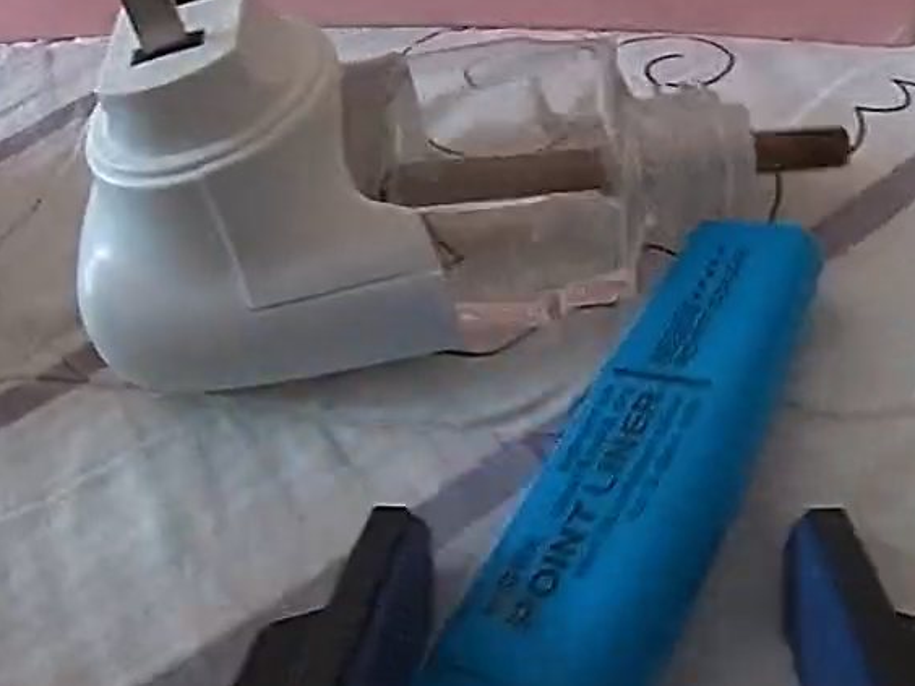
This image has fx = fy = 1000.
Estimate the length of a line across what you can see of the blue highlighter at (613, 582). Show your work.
Actual size ~ 2.3 cm
Edges: (506, 529), (686, 619)
Size in pixels = sqrt((686 - 506)**2 + (619 - 529)**2) = 201 px
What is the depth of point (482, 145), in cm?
17.6
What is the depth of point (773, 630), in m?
0.116
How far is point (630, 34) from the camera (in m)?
0.197
